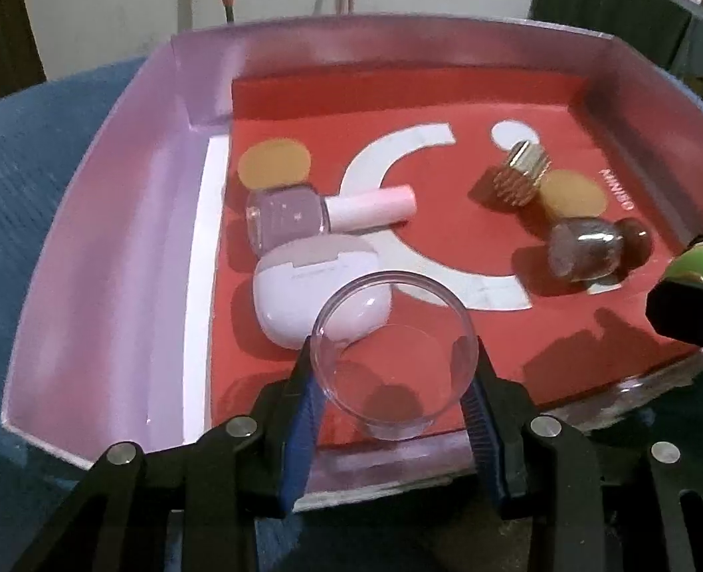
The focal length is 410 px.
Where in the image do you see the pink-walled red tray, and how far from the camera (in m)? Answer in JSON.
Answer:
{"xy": [82, 245], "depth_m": 0.121}

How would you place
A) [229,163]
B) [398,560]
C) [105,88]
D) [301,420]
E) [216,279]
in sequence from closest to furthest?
[301,420] → [398,560] → [216,279] → [229,163] → [105,88]

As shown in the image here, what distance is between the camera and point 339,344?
0.127 meters

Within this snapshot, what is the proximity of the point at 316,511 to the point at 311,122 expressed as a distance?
0.704 ft

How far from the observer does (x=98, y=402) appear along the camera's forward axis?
0.373ft

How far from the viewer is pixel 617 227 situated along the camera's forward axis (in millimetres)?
166

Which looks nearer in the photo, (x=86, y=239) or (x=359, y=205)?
(x=86, y=239)

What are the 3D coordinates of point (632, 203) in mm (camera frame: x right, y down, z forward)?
(172, -47, 206)

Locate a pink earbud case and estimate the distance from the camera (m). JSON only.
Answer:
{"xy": [314, 285], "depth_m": 0.147}

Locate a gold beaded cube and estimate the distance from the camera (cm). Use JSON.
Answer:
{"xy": [519, 174], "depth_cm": 19.0}

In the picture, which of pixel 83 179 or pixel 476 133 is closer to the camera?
pixel 83 179

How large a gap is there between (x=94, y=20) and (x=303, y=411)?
4.728ft

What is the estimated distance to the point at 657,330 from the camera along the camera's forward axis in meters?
0.106

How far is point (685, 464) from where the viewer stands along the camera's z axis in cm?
5.6

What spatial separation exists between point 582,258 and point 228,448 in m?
0.159

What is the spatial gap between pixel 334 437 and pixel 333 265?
0.205 ft

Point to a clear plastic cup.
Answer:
(390,351)

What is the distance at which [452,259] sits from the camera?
0.609 feet

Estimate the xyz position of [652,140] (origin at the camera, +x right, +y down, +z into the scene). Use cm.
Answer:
(20.5, -9.6, 21.3)

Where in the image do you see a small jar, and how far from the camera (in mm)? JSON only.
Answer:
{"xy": [583, 248], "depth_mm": 160}

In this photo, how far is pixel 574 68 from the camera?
23.8 cm

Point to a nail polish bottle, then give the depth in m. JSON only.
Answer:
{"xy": [321, 212], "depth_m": 0.177}

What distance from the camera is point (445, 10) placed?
1.187 m
